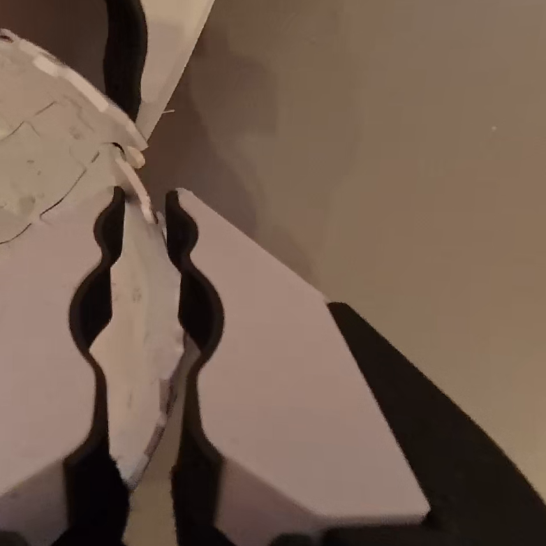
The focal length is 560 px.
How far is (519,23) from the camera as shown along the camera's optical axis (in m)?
0.15

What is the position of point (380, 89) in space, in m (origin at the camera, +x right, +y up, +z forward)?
(0.027, 0.049, 0.157)

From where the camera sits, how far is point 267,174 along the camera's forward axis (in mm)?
165

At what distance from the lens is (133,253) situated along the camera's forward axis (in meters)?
0.13

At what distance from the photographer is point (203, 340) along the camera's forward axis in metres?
0.10

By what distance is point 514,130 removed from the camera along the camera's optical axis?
15.6 centimetres

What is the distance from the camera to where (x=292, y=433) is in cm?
7.6

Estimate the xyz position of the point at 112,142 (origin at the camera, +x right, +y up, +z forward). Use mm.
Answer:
(-36, 29, 119)

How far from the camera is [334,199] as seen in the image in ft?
0.54

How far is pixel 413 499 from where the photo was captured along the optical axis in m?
0.07

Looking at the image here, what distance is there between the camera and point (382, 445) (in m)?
0.08
